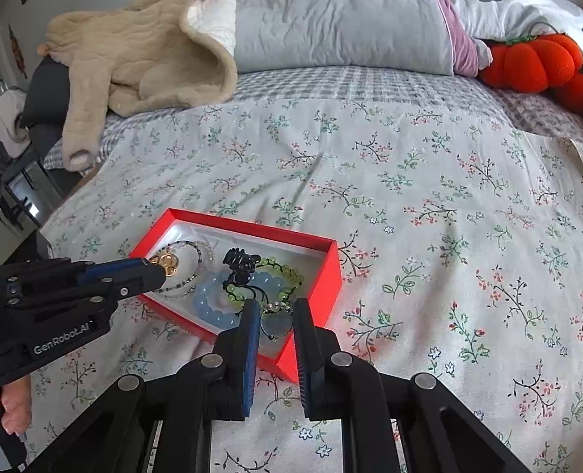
the point at [239, 412] distance to camera - 6 cm.
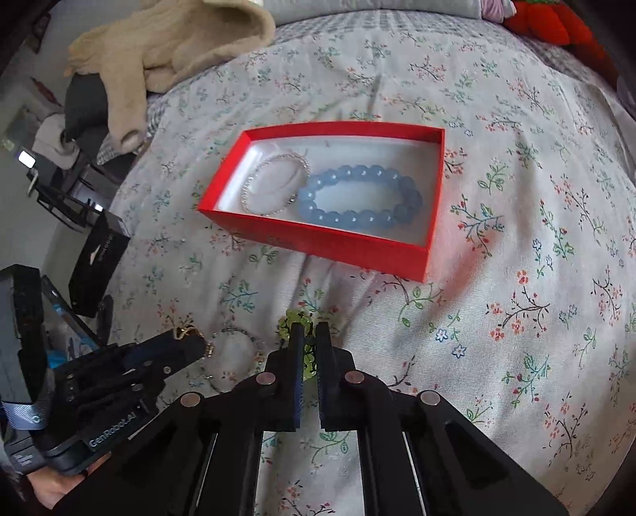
the point at [212, 107] distance to camera - 41 cm.
